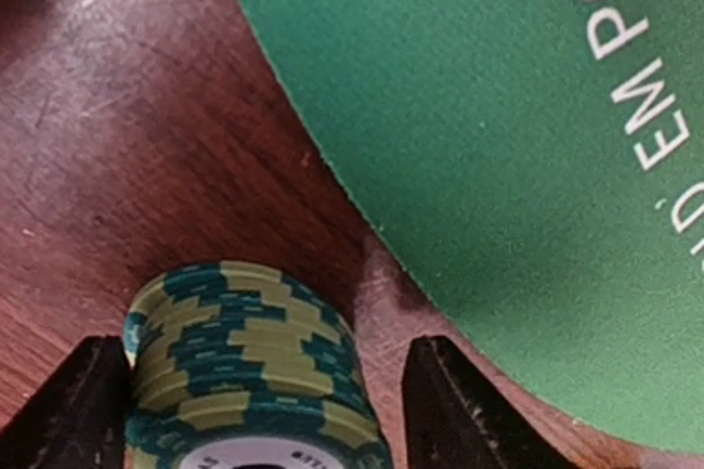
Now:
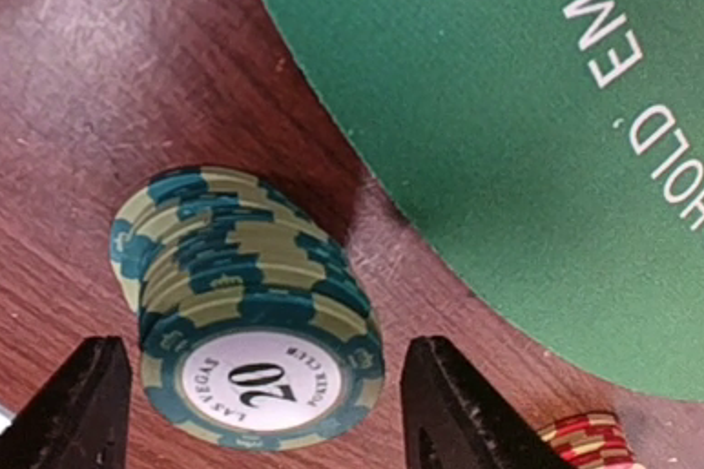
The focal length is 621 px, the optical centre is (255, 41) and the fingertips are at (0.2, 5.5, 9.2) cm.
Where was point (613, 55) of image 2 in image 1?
[660, 137]
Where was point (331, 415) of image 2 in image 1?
out of view
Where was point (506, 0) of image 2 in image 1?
[551, 88]
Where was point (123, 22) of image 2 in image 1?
[133, 115]
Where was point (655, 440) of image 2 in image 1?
out of view
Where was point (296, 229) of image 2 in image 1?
[308, 329]
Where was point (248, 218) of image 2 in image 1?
[259, 315]
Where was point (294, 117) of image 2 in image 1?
[320, 212]
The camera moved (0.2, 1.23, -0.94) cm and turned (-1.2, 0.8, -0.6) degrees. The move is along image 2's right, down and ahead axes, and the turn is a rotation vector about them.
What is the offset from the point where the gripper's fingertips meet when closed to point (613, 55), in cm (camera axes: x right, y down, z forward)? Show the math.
Match in image 1: (660, 137)
Lens distortion: too large to triangulate
Depth by eye: about 9.8 cm
Right of the camera: about 6.4 cm
Down from the camera: about 0.3 cm
From the fingertips = (right, down, depth) - fingertips = (6.4, 0.3, 9.8) - (0.2, 5.5, 9.2) = (6.2, -5.2, 0.6) cm
Between the fingers? no
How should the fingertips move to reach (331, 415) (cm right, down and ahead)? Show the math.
Match in image 1: out of view, so can't triangulate
Depth by eye: about 8.6 cm
Right of the camera: about 1.2 cm
Down from the camera: about 6.0 cm
From the fingertips = (right, down, depth) - fingertips = (1.2, 6.0, 8.6) - (0.2, 5.5, 9.2) = (1.0, 0.5, -0.6) cm
Between the fingers? yes
